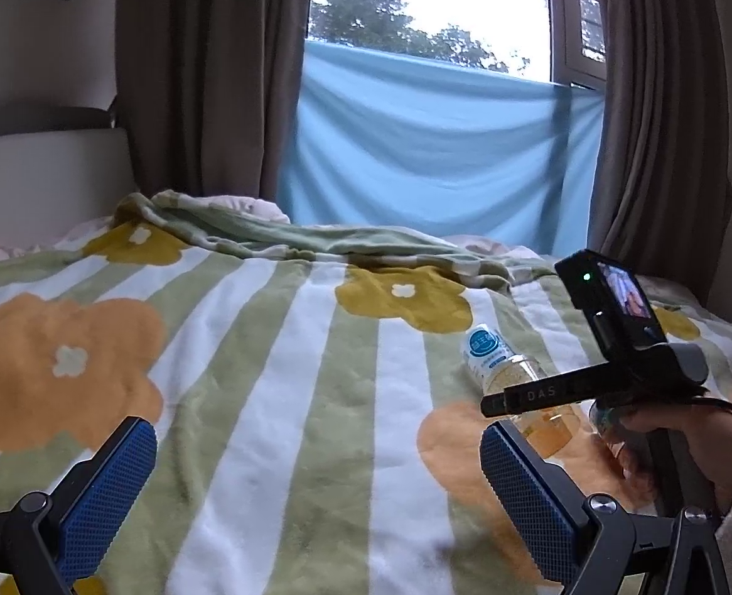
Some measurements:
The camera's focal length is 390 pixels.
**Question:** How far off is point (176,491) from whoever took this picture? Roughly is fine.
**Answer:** roughly 10 inches

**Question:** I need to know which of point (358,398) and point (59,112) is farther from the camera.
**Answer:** point (59,112)

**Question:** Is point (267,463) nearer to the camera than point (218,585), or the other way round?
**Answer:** point (218,585)

